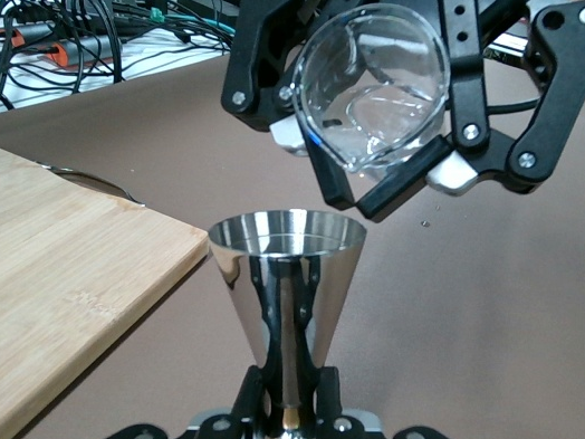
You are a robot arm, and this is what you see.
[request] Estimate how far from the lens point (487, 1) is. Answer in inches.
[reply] 6.0 inches.
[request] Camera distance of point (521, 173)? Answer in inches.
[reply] 5.9 inches.
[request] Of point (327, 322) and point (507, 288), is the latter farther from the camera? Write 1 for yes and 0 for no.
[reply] 1
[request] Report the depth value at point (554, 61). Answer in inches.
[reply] 5.9 inches.
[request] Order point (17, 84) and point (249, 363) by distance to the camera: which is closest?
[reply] Point (249, 363).
